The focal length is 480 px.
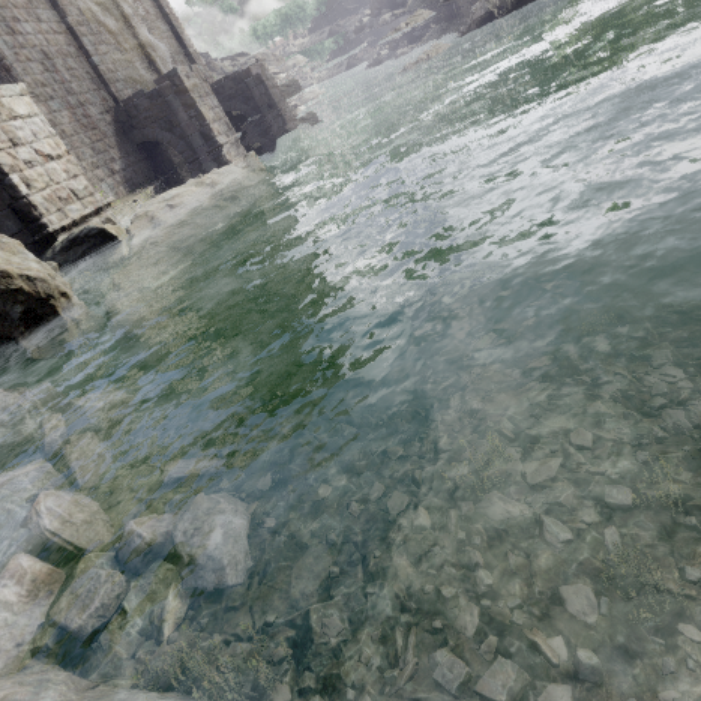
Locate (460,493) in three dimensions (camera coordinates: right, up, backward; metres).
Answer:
(0.64, -0.81, -2.87)

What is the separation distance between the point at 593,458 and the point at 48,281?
20.2 feet

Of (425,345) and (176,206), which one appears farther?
(176,206)

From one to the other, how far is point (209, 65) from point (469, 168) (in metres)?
69.3

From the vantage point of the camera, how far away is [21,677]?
2.47 m

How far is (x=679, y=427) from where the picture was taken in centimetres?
268

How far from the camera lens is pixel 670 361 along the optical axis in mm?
3074

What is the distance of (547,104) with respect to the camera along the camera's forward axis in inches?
378

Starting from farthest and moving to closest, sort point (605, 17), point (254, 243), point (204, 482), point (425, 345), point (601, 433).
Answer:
point (605, 17) → point (254, 243) → point (425, 345) → point (204, 482) → point (601, 433)

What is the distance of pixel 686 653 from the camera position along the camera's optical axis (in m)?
1.93

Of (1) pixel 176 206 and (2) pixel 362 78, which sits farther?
(2) pixel 362 78

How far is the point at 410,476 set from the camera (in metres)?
3.09

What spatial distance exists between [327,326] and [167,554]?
253 cm

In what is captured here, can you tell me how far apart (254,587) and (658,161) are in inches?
243

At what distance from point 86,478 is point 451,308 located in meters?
3.45

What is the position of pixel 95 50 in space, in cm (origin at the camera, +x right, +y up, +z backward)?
(-1000, 1181, -1785)

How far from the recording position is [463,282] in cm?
485

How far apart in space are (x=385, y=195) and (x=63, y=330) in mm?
4747

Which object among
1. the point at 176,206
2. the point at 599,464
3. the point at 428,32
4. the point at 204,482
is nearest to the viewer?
the point at 599,464

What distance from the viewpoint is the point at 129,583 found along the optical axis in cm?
300

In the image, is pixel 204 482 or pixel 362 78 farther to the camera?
pixel 362 78

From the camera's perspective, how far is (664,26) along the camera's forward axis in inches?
394

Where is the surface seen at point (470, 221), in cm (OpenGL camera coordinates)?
(154, 168, -600)
